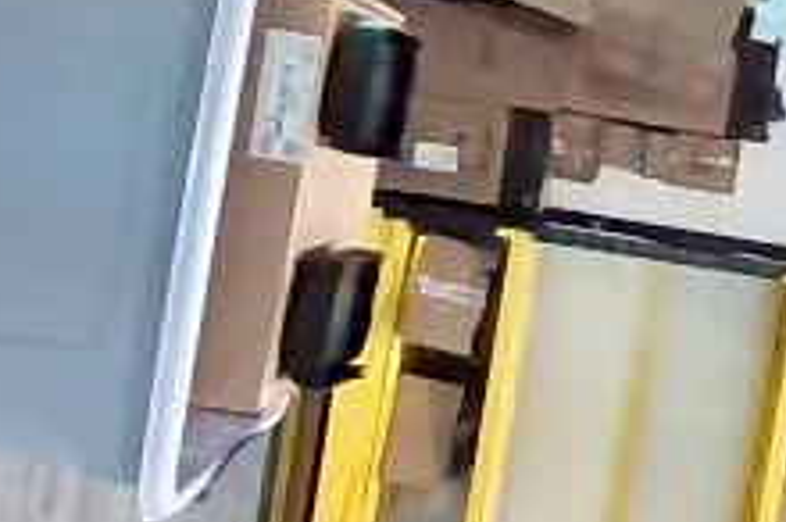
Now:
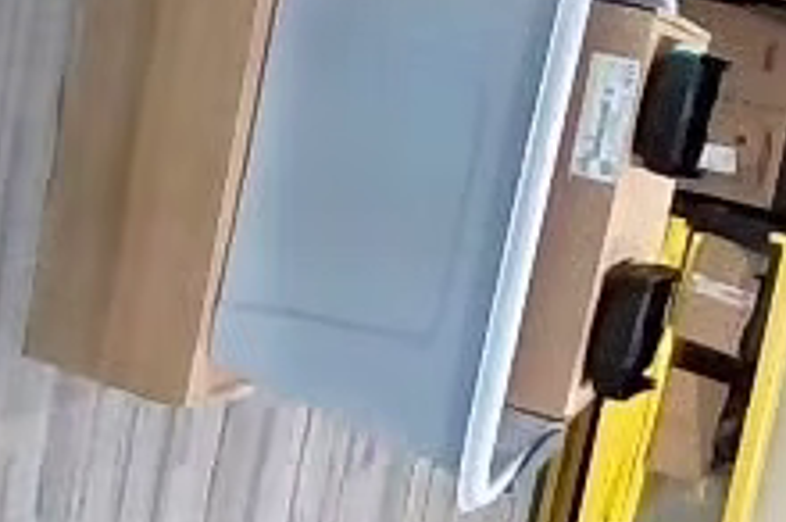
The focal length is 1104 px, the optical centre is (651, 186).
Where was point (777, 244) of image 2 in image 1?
[504, 239]
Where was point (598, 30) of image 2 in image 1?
[272, 6]
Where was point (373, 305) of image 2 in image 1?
[29, 313]
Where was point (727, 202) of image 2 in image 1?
[449, 200]
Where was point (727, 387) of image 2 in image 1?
[461, 389]
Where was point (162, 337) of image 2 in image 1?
out of view
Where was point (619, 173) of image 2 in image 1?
[305, 153]
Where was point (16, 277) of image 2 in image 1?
out of view
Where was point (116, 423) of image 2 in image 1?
out of view
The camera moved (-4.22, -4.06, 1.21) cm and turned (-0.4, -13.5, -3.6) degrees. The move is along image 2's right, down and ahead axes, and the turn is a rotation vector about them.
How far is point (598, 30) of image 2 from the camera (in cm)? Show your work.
In image 1: (272, 6)
Lens distortion: small
Corrected for the turn = (272, 6) rotated by (0.4, 13.5, 3.6) degrees = (557, -7)
Shift in x = 557 - 598 = -41 px
Pixels from centre = 557 - 651 = -94 px
Depth = (focal length * move right - pixels from centre * move ahead) / shift = (1104 * (-4.22) - (-94) * 1.21) / (-41) = (-4658.88 - (-113.74)) / (-41) = -4545.14 / (-41) = 110.9 cm
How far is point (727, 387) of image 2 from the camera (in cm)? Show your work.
In image 1: (461, 389)
Lens distortion: small
Corrected for the turn = (461, 389) rotated by (0.4, 13.5, 3.6) degrees = (711, 374)
Shift in x = 711 - 727 = -16 px
Pixels from centre = 711 - 651 = 60 px
Depth = (focal length * move right - pixels from centre * move ahead) / shift = (1104 * (-4.22) - 60 * 1.21) / (-16) = (-4658.88 - 72.6) / (-16) = -4731.48 / (-16) = 295.7 cm
